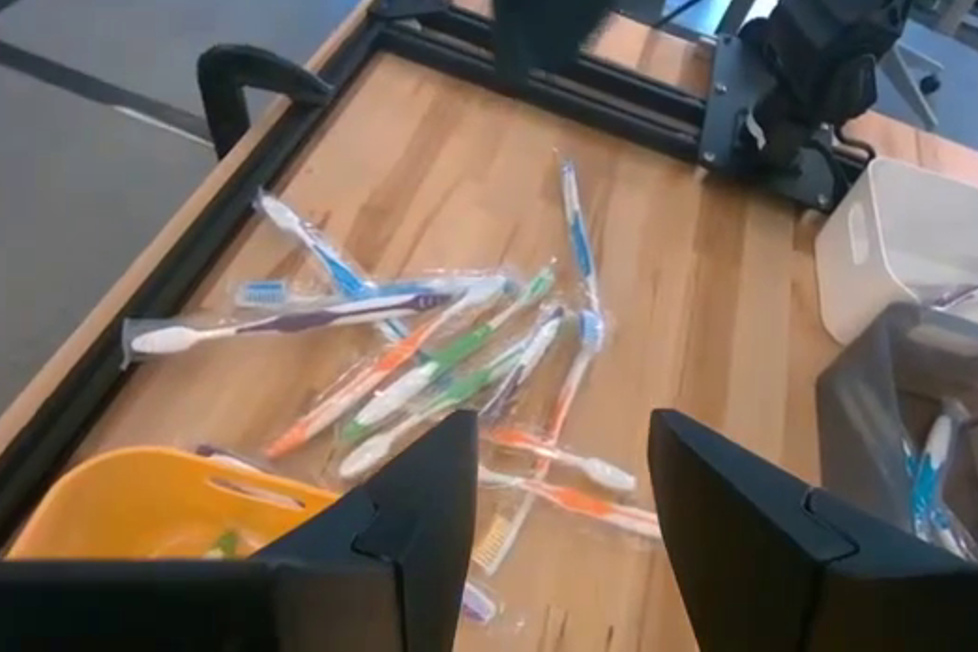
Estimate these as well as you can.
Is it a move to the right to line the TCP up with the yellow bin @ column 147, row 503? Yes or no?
no
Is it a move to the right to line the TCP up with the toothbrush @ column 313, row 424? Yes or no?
no
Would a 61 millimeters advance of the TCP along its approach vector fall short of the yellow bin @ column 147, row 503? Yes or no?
yes
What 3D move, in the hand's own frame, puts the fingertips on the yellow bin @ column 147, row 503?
18.6 centimeters to the left / 12.2 centimeters down / 14.0 centimeters forward
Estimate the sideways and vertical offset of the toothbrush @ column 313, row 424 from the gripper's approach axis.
12.9 centimeters to the left / 12.0 centimeters down
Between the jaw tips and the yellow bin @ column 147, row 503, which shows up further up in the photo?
the jaw tips
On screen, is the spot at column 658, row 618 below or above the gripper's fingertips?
below
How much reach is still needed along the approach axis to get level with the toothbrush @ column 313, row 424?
~21.0 centimeters
